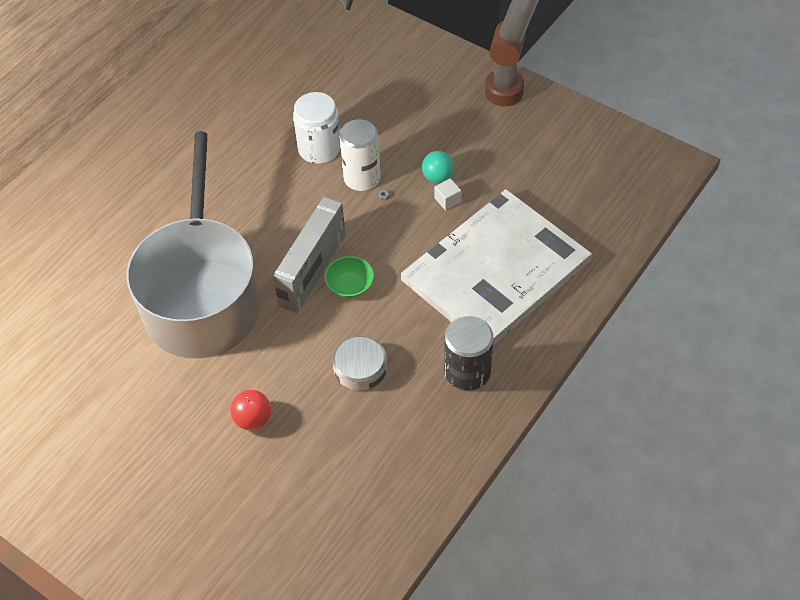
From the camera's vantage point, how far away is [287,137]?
2.15 meters

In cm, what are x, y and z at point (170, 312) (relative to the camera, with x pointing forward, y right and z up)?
(192.9, -38.0, -2.1)

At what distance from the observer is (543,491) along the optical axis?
8.950ft

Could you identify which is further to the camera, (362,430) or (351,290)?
(351,290)

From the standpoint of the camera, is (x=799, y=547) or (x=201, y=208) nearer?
(x=201, y=208)

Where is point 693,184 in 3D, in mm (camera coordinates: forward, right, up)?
(2061, 519, 204)

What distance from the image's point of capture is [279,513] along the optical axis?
1.73m

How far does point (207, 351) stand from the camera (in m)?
1.87

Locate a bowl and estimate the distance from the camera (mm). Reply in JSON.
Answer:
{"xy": [349, 276], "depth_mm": 1961}

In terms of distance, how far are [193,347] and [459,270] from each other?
1.489ft

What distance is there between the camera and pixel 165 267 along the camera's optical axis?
1.96m

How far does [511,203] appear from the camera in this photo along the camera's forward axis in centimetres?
201.8

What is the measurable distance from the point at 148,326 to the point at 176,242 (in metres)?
0.16

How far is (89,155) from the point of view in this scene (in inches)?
84.00

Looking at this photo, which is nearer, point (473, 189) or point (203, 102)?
point (473, 189)

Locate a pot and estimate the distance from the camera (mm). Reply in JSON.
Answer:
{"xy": [195, 279], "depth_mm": 1966}

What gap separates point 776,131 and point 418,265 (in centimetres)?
179.4

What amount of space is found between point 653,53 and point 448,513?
2210mm

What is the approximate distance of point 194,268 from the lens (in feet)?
6.49
